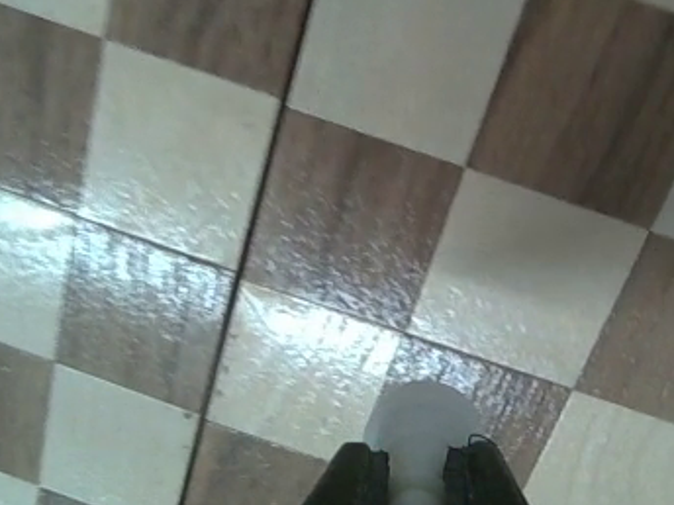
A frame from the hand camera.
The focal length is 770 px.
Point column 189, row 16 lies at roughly 113 millimeters from the camera.
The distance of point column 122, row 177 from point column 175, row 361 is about 34 millimeters.
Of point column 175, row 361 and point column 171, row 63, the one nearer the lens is point column 171, row 63.
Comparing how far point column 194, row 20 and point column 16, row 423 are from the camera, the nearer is point column 194, row 20.
